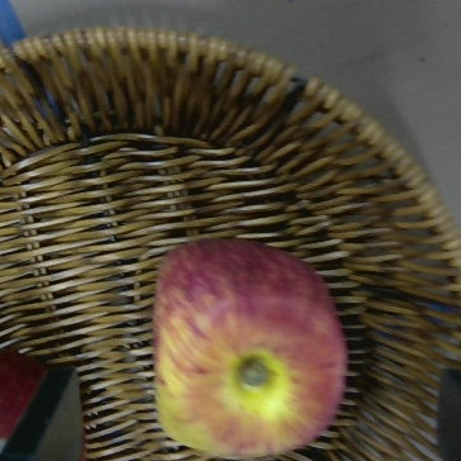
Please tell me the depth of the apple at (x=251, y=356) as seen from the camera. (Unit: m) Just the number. 0.177
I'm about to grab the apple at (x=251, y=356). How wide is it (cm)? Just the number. 5.9
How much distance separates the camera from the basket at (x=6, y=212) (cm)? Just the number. 23.8
